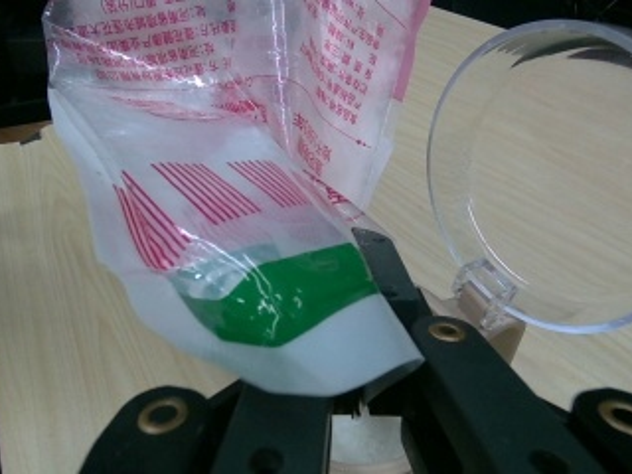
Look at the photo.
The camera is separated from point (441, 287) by 0.269 meters.
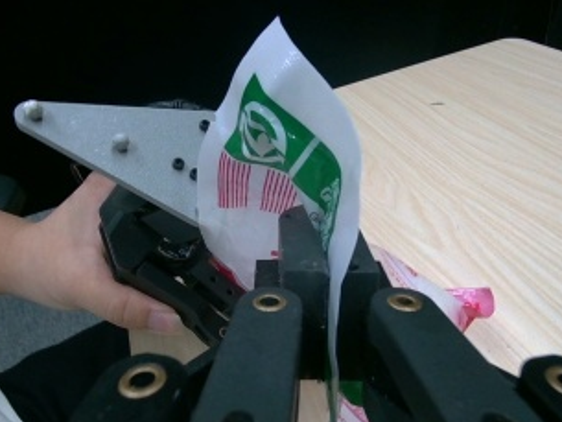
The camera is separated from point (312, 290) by 0.080 meters.
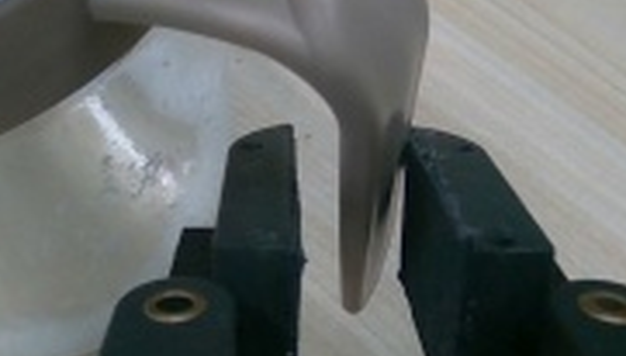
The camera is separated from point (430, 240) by 0.084 meters.
